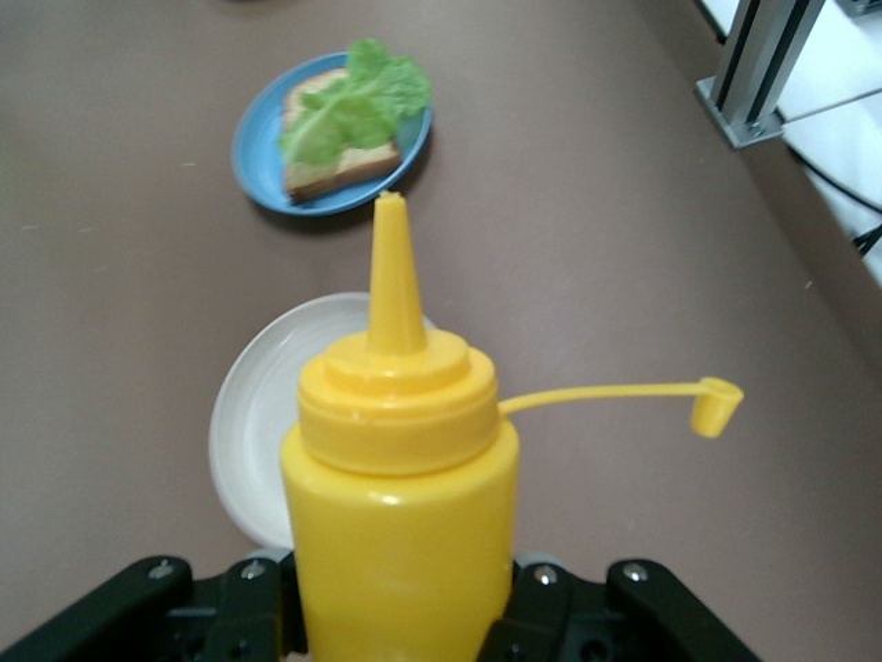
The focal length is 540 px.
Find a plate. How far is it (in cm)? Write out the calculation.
Position in the image: (255, 406)
Edges: (237, 524), (313, 299)
Apparent span = sqrt((313 - 237)^2 + (524 - 299)^2) = 237 px
Physical span ≈ 18.2 cm
Depth = focal length * physical span / apparent span = 540 * 18.2 / 237 = 41.5 cm
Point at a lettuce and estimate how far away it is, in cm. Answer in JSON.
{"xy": [360, 109], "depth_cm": 49.6}
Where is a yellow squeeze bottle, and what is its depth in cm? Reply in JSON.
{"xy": [400, 451], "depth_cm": 9.2}
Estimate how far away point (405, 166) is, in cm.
48.5
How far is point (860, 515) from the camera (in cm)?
32.3
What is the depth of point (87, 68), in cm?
71.0
